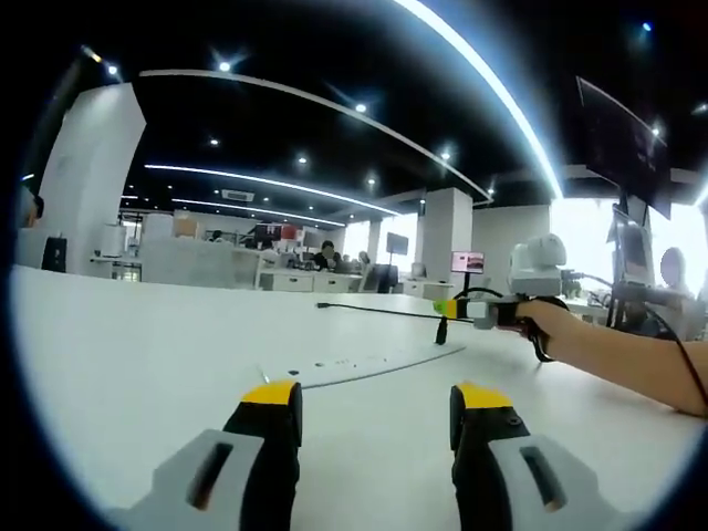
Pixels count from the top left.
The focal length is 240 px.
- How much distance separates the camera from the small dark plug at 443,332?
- 0.35 meters
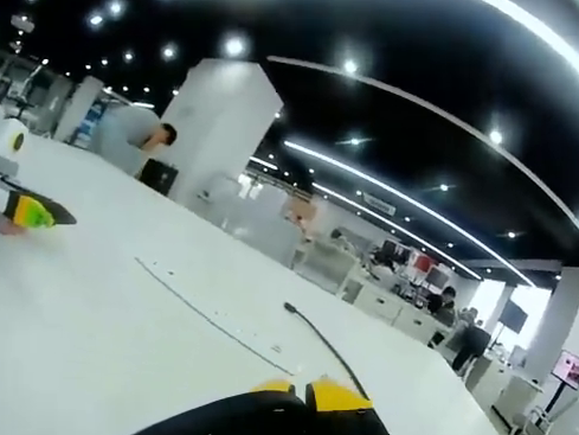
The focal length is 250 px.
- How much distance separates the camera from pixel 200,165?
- 2.79 meters
